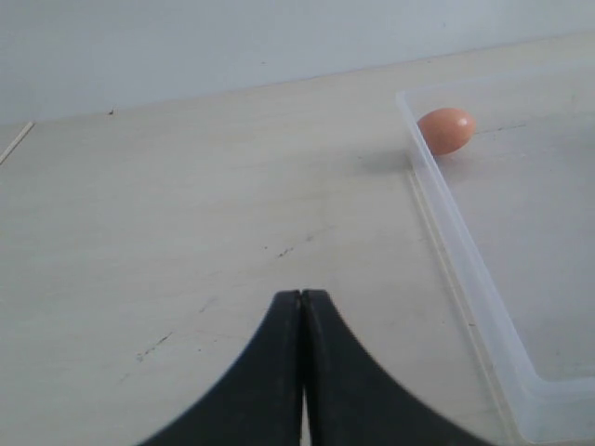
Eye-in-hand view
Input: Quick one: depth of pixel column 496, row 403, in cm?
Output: 25.2 centimetres
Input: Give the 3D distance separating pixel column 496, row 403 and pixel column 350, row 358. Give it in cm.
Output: 21.2 centimetres
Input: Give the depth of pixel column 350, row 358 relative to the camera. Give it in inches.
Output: 3.3 inches
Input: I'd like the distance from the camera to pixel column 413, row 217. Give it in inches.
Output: 14.9 inches
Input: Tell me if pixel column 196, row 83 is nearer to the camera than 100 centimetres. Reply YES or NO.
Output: YES
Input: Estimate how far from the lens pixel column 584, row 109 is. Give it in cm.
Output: 46.7 centimetres
